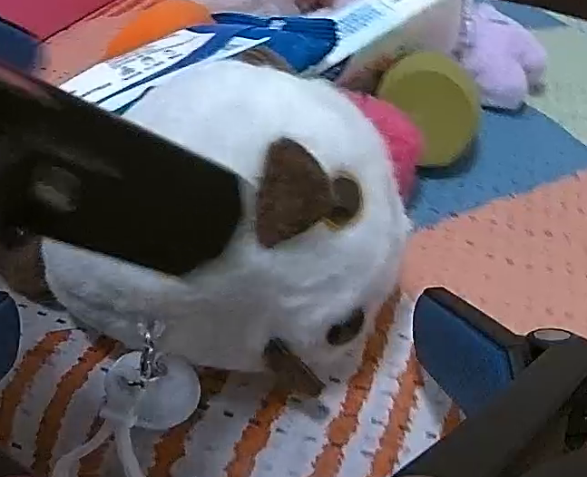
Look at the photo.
* **point-to-point distance the surface at (239, 442)–the striped cloth located at (299, 433):** 14 mm.
* **the striped cloth located at (299, 433) depth estimate:** 150 mm.
* **the surface at (482, 295) z-depth:** 191 mm.
* **the surface at (239, 442) depth estimate:** 148 mm.
* **the surface at (177, 231) z-depth:** 92 mm.
* **camera-to-surface at (423, 200) distance:** 227 mm.
* **direct distance the surface at (177, 231)–the surface at (487, 472):** 52 mm.
